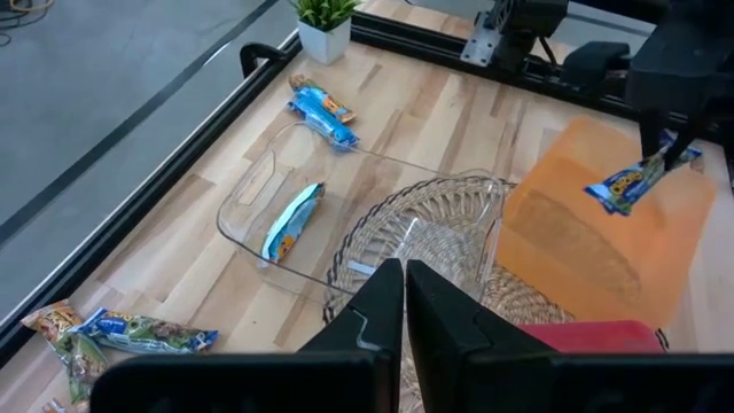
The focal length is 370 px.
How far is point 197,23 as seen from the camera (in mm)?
2197

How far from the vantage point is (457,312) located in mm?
72

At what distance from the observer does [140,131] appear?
5.562 ft

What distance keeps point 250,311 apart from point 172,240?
0.140m

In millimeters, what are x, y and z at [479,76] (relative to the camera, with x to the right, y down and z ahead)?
(195, -237, 657)

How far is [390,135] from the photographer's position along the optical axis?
0.565 meters

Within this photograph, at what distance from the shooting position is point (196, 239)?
45.1cm

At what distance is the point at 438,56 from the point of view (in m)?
0.662

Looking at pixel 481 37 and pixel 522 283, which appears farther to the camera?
pixel 481 37

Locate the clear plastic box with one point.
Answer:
(248, 224)

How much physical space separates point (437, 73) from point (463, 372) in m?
0.663

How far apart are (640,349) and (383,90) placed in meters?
0.493

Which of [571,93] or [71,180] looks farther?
[71,180]

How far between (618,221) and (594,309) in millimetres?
175

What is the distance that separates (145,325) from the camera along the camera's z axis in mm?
367

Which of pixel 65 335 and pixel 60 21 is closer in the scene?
pixel 65 335

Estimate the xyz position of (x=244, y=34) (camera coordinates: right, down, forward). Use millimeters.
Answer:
(-729, -1018, 2145)

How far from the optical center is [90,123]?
171.6cm
